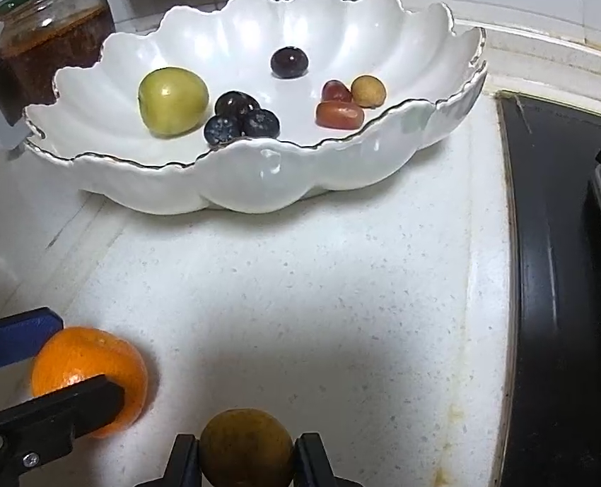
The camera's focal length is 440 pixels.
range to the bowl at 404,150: 18.1 cm
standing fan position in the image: not in view
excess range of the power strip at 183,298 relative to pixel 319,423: power strip not visible
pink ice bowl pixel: not in view
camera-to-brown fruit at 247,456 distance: 9.9 cm
